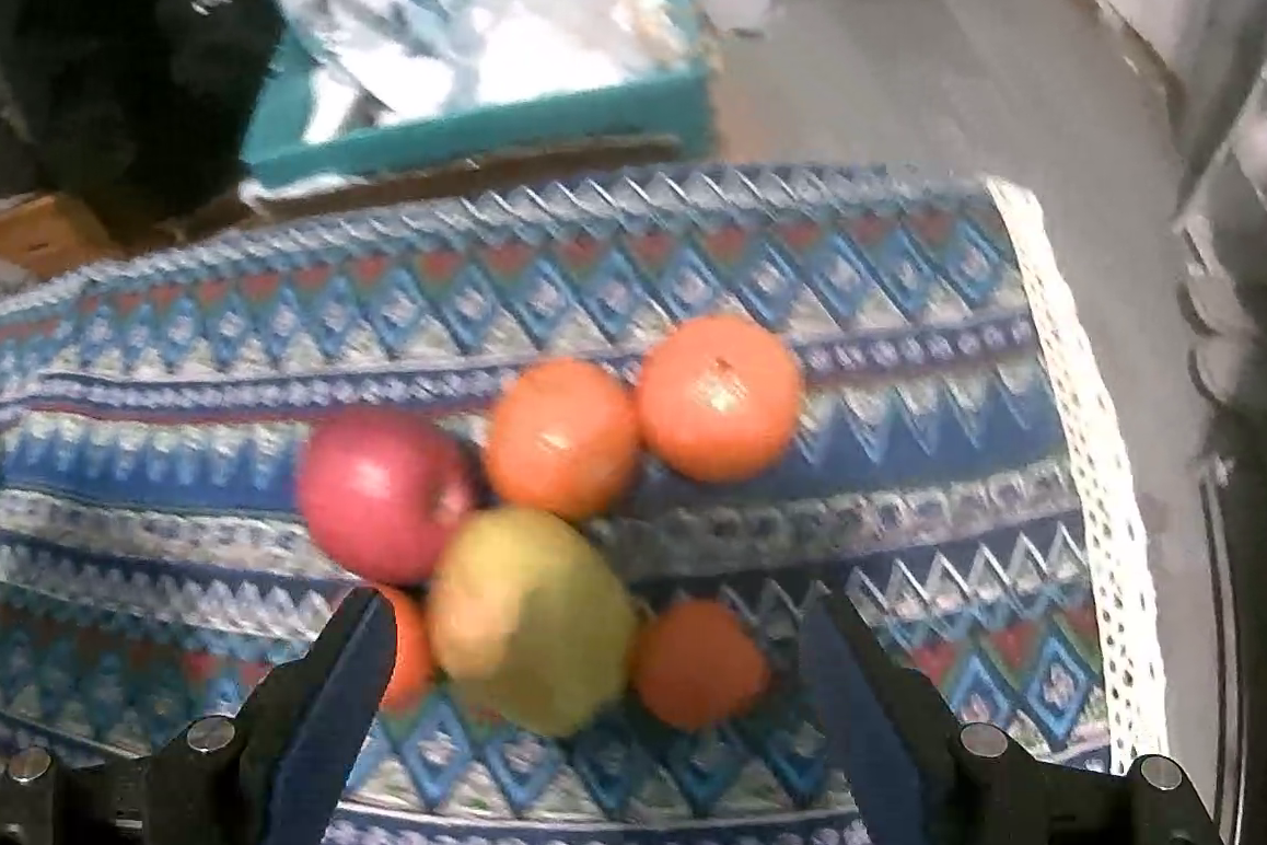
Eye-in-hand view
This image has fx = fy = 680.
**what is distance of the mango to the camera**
0.214 meters.

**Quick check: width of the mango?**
0.074 meters.

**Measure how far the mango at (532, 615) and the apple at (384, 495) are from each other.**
0.069 meters.

